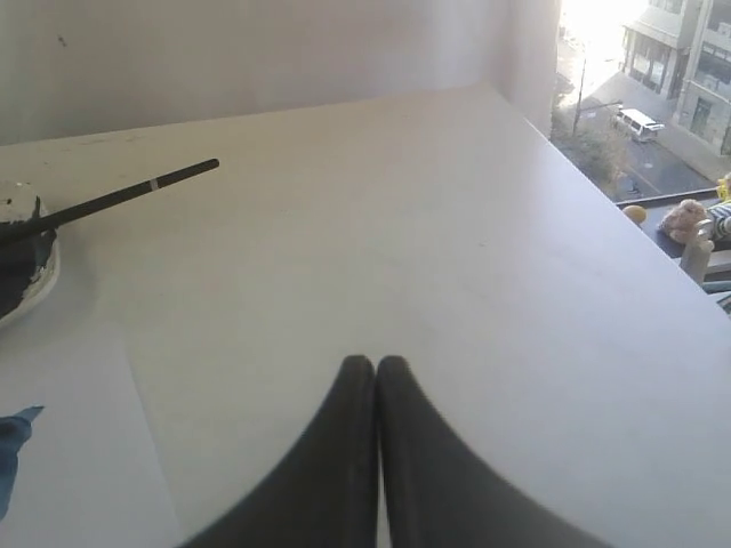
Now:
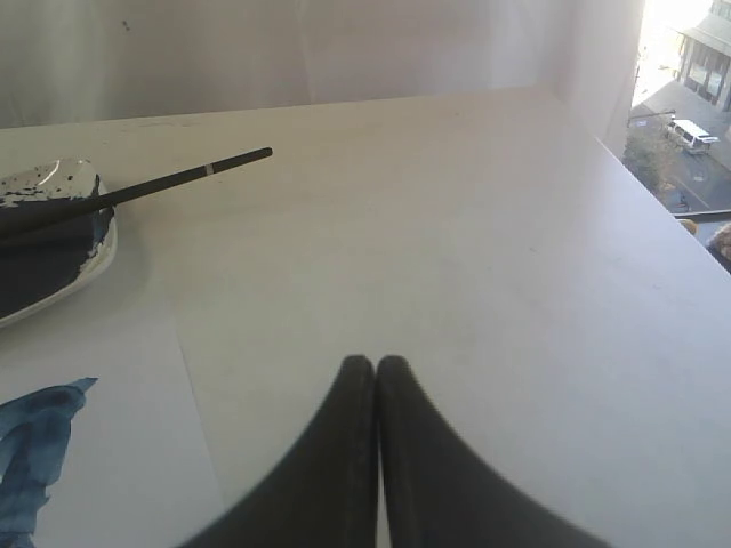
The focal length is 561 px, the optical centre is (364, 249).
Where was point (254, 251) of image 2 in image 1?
[203, 265]
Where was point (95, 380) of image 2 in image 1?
[41, 409]
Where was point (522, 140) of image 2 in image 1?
[468, 139]
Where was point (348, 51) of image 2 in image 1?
[294, 58]
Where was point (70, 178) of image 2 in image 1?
[9, 202]
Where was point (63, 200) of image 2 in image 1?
[2, 225]
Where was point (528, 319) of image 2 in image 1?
[477, 314]
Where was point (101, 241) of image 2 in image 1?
[43, 265]
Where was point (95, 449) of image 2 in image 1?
[42, 481]
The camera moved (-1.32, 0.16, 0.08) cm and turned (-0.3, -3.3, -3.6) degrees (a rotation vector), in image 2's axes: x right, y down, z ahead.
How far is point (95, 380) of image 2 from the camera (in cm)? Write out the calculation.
Same point in image 1: (41, 409)
Lens distortion: small
Corrected for the turn = (41, 409) rotated by (0.3, 3.3, 3.6) degrees = (74, 382)
Shift in x = 74 - 95 = -21 px
Pixels from centre = 74 - 364 = -290 px
Depth = (focal length * move right - pixels from centre * move ahead) / shift = (561 * (-1.32) - (-290) * 0.08) / (-21) = (-740.52 - (-23.2)) / (-21) = -717.32 / (-21) = 34.2 cm
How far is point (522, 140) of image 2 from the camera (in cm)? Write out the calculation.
Same point in image 1: (468, 139)
Lens distortion: small
Corrected for the turn = (468, 139) rotated by (0.3, 3.3, 3.6) degrees = (509, 142)
Shift in x = 509 - 522 = -13 px
Pixels from centre = 509 - 364 = 145 px
Depth = (focal length * move right - pixels from centre * move ahead) / shift = (561 * (-1.32) - 145 * 0.08) / (-13) = (-740.52 - 11.6) / (-13) = -752.12 / (-13) = 57.9 cm
